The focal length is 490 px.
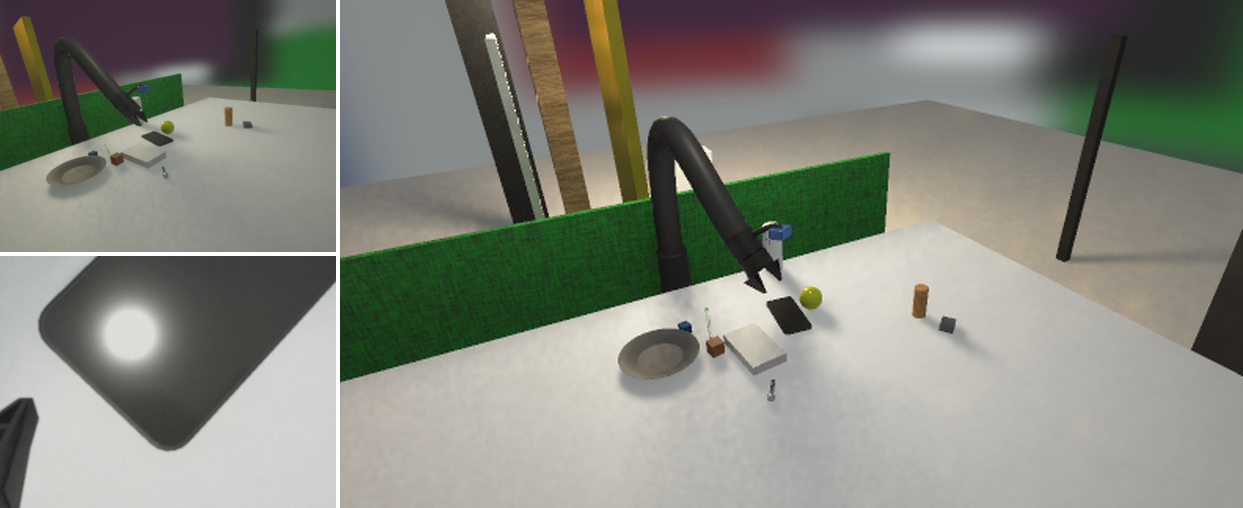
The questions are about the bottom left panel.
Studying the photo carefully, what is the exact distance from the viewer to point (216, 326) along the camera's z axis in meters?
0.175

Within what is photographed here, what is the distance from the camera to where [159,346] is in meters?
0.173

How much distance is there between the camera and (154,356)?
6.80 inches

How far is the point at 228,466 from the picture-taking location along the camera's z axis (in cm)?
18.7

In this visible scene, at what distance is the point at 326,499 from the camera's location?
19.2 centimetres

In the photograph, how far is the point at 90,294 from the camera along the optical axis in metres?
0.169

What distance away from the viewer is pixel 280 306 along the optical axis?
177mm

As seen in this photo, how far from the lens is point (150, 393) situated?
0.173 metres
